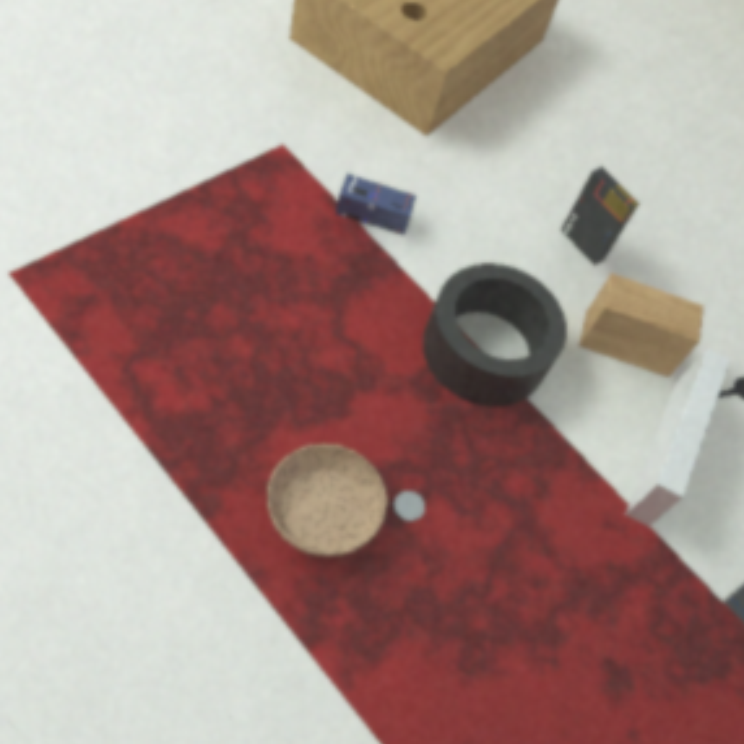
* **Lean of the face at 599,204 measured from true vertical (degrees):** 1
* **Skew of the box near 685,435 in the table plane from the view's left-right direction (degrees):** 63
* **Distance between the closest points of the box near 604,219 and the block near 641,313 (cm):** 5.4
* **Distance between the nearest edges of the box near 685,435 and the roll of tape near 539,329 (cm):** 10.1
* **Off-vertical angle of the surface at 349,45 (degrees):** 0
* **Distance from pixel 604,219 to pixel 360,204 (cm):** 20.9
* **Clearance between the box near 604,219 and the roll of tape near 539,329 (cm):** 9.6
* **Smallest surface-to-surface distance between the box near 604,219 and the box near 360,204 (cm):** 13.9
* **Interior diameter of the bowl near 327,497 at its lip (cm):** 8.0
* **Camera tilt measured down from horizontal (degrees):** 57
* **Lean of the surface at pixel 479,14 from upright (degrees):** 90
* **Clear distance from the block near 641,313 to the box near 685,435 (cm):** 0.7
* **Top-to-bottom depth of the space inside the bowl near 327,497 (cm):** 1.9
